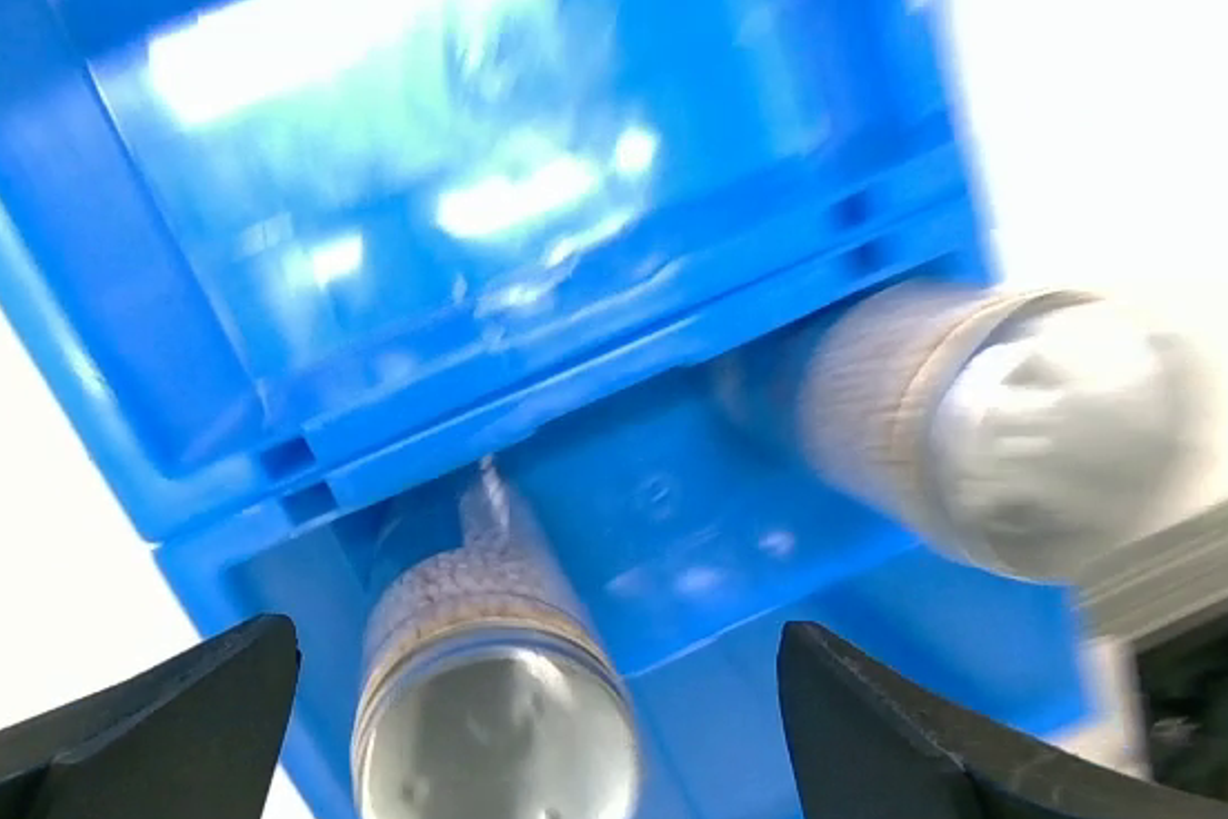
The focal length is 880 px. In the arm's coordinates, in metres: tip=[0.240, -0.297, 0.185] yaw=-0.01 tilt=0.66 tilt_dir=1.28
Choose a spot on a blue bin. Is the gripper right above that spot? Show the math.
Blue bin: at (317, 254)
Spot straight below the gripper: (475, 517)
Gap right in the picture ~ -0.042 m
Gap up in the picture ~ 0.072 m
Picture right, in the arm's axes = (cos(yaw), sin(yaw)) = (cos(-0.01), sin(-0.01)) = (1.000, -0.010)
Picture up, in the arm's axes = (-sin(yaw), cos(yaw)) = (0.010, 1.000)
Move = gap right * picture right + gap up * picture up = -0.042 * (1.000, -0.010) + 0.072 * (0.010, 1.000) = (-0.041, 0.072) m
Goal = tip + move = (0.240, -0.297) + (-0.041, 0.072) = (0.199, -0.225) m
Length of the move = sqrt((-0.041)**2 + 0.072**2) = 0.083 m
Lined up (within 0.02 m)? 0.083 >= 0.02, so no
